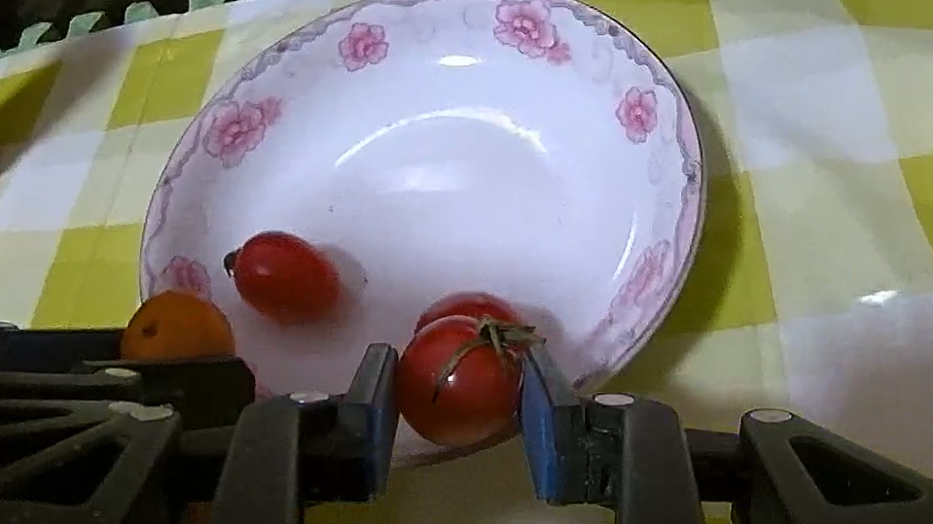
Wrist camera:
Query: Using only one horizontal arrow key, which one, left or right, walks a crosshair from the round red stemmed tomato located at x=458, y=373 onto the small red tomato located at x=286, y=277?
Result: left
Query: If the aim is to nudge the round red stemmed tomato located at x=458, y=373 so it ends up nearer the small red tomato located at x=286, y=277, should the gripper contact the round red stemmed tomato located at x=458, y=373 on its right or left side from the camera's perspective?
Result: right
Query: A helper must lay a rope straight from the camera to one object. Which requires the longest rope, the round red stemmed tomato located at x=458, y=373 or the small red tomato located at x=286, y=277?
Result: the small red tomato
